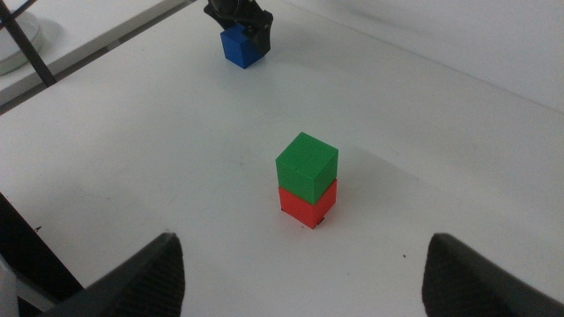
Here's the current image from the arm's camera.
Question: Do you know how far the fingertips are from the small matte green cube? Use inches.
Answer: 12.2 inches.

